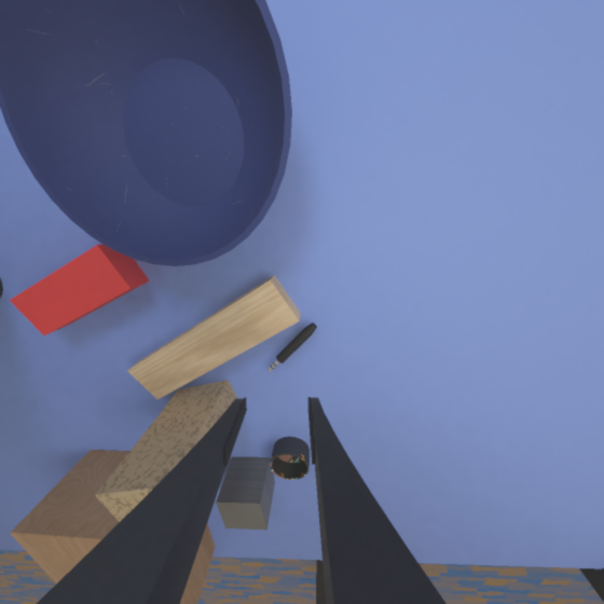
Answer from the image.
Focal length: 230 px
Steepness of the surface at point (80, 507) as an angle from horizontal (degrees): 90°
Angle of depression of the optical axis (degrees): 68°
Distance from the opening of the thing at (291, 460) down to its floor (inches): 0.6 inches
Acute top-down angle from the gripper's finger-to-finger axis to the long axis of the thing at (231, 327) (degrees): 33°
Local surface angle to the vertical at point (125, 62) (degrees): 57°
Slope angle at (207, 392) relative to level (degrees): 90°
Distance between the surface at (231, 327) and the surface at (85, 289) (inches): 3.8 inches
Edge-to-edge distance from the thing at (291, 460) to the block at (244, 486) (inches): 0.3 inches
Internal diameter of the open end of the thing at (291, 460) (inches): 1.2 inches
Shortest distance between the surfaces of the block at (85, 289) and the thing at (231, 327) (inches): 1.7 inches
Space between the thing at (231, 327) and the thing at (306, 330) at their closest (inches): 0.4 inches
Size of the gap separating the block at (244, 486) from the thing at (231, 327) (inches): 3.8 inches
